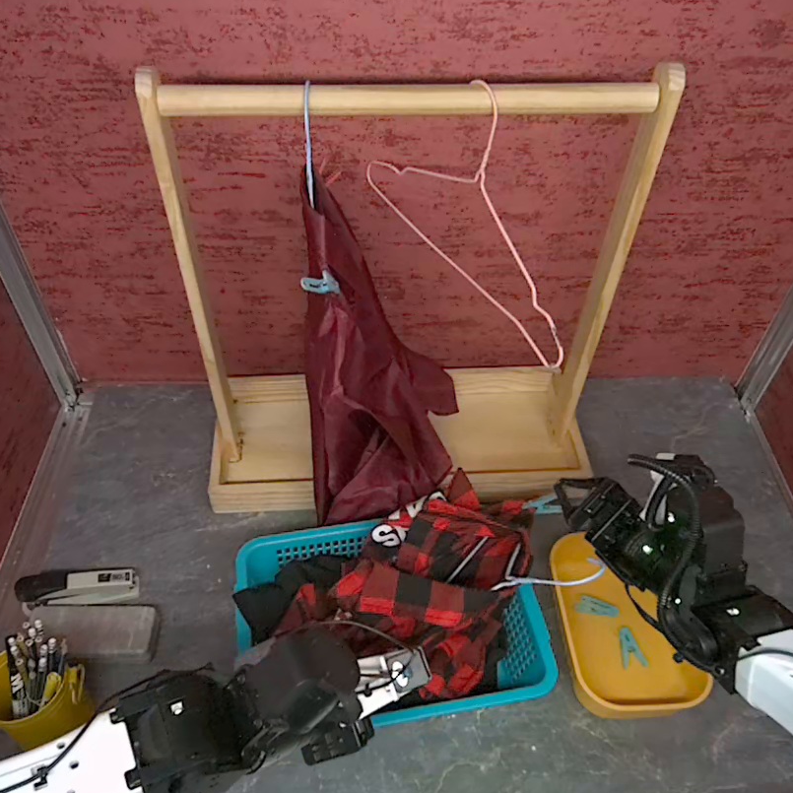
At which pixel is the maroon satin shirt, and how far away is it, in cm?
(374, 448), 95.7 cm
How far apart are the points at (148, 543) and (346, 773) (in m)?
0.436
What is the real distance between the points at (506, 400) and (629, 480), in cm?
23.9
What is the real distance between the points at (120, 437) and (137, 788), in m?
0.775
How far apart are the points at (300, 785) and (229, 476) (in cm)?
47.4
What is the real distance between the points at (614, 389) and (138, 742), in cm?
97.6
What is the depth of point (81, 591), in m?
0.957
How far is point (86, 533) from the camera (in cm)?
104.2
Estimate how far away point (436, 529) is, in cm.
87.2
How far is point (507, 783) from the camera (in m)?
0.831
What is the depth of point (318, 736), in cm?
60.5
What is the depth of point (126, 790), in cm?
47.5
